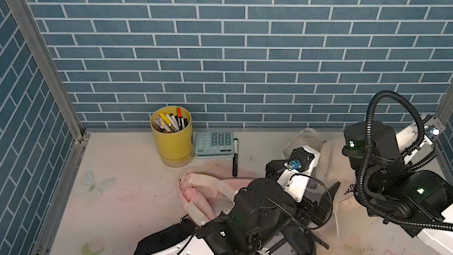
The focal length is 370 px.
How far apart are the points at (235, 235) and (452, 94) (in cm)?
90.2
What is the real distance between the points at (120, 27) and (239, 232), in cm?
69.6
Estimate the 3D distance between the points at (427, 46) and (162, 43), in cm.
73.7
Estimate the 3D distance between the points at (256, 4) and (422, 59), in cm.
51.1
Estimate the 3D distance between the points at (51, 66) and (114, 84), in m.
0.17
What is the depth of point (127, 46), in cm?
103.3
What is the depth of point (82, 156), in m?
1.18
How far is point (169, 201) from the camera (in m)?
1.06
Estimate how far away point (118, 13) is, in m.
0.96
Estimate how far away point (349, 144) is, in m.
0.54
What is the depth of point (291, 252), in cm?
94.0
